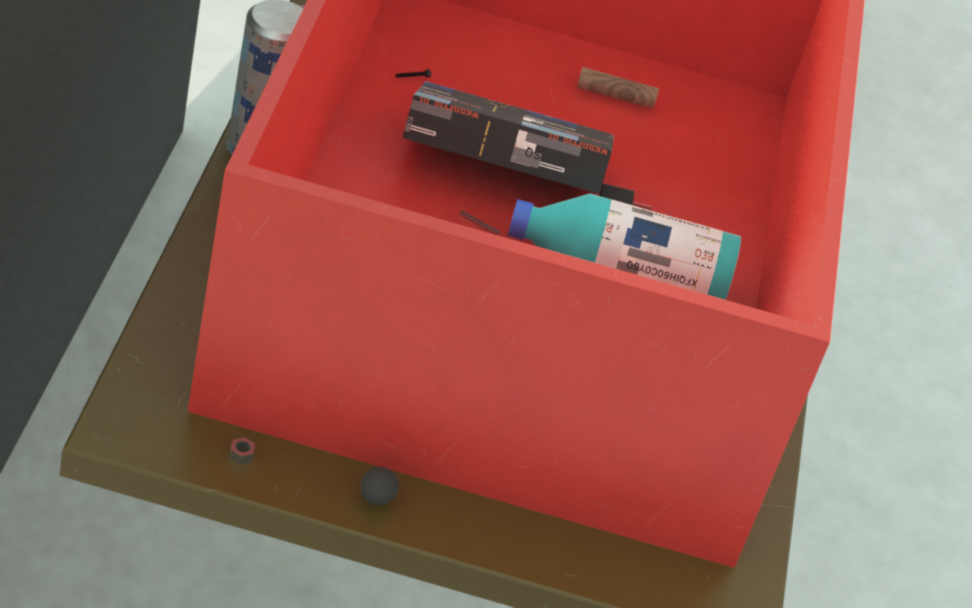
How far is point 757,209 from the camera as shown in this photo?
180.5 cm

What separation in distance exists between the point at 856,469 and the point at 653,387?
1.231m

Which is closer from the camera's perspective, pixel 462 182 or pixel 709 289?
pixel 709 289

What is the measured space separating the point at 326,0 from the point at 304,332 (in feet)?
0.838

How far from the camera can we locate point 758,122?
6.235 ft

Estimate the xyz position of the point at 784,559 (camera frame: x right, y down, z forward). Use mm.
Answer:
(212, 181, 1510)

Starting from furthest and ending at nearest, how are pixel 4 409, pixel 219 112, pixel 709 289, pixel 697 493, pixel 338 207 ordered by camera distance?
1. pixel 219 112
2. pixel 4 409
3. pixel 709 289
4. pixel 697 493
5. pixel 338 207

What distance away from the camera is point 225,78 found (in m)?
2.902

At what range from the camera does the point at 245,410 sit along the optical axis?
148.8 centimetres

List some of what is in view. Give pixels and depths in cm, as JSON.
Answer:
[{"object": "cylinder", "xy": [617, 87], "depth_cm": 187.0}]

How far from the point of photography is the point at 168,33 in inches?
99.44

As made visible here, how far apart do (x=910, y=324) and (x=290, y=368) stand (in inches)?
59.85

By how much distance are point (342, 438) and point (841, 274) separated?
1490mm

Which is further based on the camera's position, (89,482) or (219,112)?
(219,112)

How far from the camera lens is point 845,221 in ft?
9.665

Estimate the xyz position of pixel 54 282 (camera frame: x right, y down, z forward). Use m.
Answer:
(-0.465, -0.023, 2.294)

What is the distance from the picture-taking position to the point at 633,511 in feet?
4.851

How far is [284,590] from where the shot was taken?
2259 millimetres
